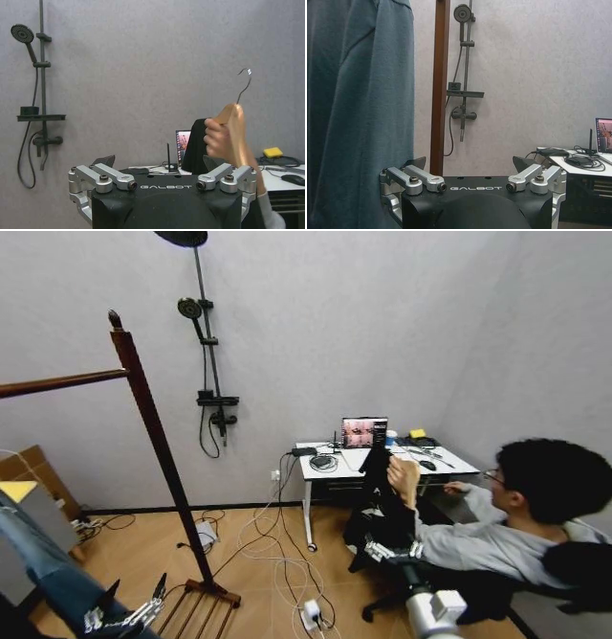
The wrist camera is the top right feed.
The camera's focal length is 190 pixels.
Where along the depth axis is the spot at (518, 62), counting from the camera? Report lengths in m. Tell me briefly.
The estimated depth of the spot at (518, 62) from the camera is 1.41 m.
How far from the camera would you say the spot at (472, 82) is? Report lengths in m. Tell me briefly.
The depth of the spot at (472, 82) is 1.45 m.
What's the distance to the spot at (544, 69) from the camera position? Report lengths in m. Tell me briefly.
The spot at (544, 69) lies at roughly 1.40 m from the camera.
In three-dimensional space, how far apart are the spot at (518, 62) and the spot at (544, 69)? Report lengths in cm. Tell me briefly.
The spot at (518, 62) and the spot at (544, 69) are 20 cm apart.
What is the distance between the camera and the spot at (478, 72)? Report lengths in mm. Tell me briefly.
Looking through the camera, the spot at (478, 72) is about 1435 mm away.
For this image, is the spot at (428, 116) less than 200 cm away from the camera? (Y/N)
Y
